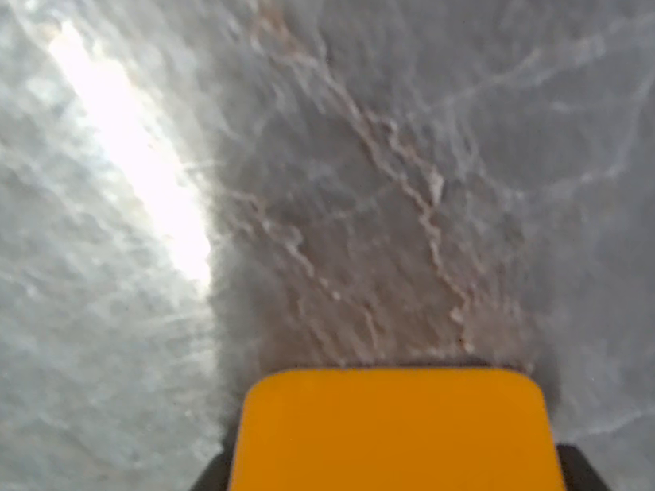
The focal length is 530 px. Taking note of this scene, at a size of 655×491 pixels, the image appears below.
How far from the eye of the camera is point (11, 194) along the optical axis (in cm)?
6.9

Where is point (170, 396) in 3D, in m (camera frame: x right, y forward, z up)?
(-0.025, 0.093, -0.022)

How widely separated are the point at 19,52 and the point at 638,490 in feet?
0.426

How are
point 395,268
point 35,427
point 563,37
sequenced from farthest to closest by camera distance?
point 35,427, point 395,268, point 563,37

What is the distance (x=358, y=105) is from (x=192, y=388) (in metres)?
0.055

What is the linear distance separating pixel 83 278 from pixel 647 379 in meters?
0.090

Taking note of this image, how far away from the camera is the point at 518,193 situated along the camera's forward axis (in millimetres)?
66

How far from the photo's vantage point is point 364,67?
5.6 cm

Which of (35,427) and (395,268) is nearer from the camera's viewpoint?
(395,268)

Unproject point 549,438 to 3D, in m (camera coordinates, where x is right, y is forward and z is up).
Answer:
(0.033, 0.079, -0.026)

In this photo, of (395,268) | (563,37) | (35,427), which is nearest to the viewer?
(563,37)

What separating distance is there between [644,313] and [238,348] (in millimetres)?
62

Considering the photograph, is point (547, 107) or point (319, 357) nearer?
point (547, 107)

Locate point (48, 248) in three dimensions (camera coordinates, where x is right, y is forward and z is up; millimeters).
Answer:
(-36, 74, 0)

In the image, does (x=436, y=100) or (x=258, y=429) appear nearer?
(x=436, y=100)

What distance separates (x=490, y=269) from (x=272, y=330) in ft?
0.109

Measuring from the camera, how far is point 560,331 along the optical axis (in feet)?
0.269

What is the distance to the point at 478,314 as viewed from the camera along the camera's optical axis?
0.080 meters

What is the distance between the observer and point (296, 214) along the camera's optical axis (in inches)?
2.72

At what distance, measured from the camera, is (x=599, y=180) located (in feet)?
0.210

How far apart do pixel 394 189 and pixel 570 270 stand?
0.029 meters

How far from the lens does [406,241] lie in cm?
7.1

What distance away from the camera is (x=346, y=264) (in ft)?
0.243
